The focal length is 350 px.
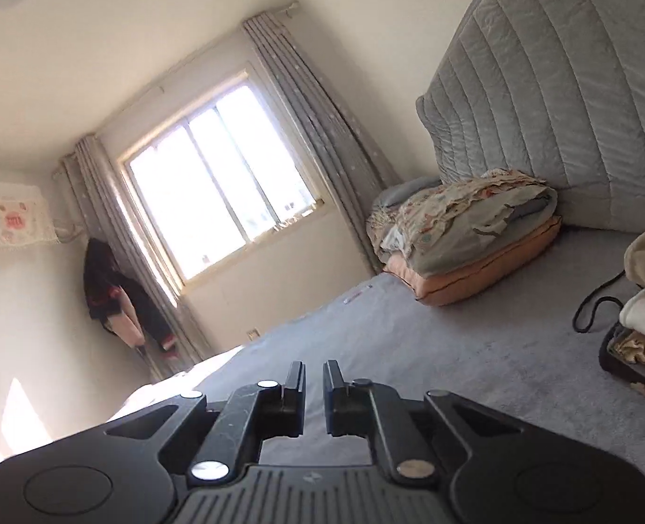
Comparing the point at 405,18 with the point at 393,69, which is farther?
the point at 393,69

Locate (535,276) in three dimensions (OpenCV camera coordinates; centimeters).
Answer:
(43.3, 2.4, 61.9)

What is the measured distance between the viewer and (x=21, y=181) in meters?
2.163

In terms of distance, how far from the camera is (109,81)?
2.168 metres

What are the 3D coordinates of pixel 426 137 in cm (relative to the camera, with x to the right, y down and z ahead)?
(57.3, -69.4, 180.1)

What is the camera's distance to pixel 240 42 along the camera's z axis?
2.554 metres

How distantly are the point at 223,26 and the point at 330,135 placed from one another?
4.473 feet

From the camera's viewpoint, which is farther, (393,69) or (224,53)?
(224,53)

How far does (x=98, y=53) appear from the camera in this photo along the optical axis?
1816 millimetres

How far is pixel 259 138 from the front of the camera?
2.795m

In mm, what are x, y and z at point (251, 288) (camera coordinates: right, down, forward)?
(-567, 209, 2756)

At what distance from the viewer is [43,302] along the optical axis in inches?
78.84

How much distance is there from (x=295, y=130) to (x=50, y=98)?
1.993m

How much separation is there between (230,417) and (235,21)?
10.486 ft

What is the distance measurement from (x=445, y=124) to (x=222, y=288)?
213.3 cm

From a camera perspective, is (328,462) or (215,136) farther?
(215,136)

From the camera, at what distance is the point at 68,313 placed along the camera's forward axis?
7.267 ft

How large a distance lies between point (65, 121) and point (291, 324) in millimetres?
2566

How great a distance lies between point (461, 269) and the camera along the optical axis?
28.72 inches

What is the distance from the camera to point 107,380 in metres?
2.271

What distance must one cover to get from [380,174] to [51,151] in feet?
9.575

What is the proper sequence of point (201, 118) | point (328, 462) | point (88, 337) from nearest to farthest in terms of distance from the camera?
point (328, 462)
point (88, 337)
point (201, 118)

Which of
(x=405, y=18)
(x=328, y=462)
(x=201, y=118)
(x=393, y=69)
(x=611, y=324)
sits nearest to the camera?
(x=611, y=324)
